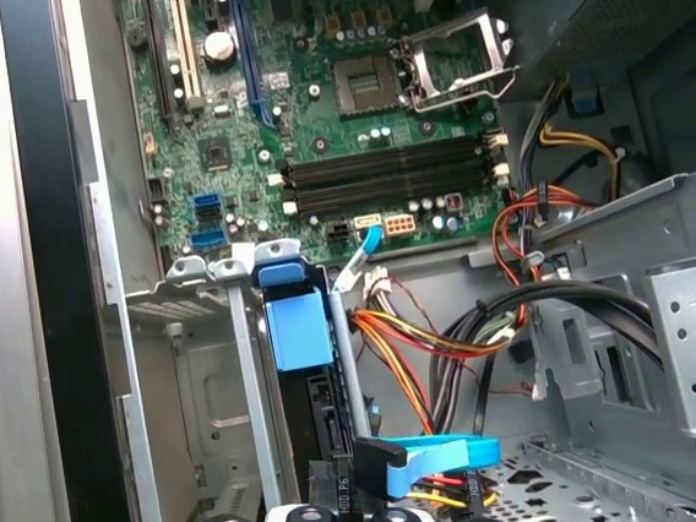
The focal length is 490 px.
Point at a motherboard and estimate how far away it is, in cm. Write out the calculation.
Position in the image: (283, 131)
Opposite edges: (140, 129), (496, 129)
Span in the image = 496 - 140 = 356 px
Physical span ≈ 24.5 cm
Distance = focal length · physical span / span in the image = 490 · 24.5 / 356 = 33.7 cm
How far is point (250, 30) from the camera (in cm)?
34.0
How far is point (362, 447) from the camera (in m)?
0.154
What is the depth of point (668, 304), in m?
0.178
